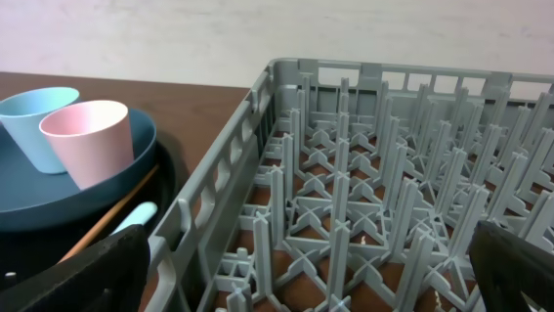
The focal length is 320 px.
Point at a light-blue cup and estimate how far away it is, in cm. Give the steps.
Location: (26, 107)
Edge pixels: (39, 89), (39, 170)
Span in pixels = 170 - 89 = 81 px
Real span ~ 9.4 cm
Distance = focal length * real span / span in pixels = 320 * 9.4 / 81 = 37.1 cm
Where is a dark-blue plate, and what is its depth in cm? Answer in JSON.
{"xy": [57, 200], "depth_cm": 27.1}
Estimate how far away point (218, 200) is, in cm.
25.3
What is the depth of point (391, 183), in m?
0.313
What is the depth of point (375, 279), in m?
0.255
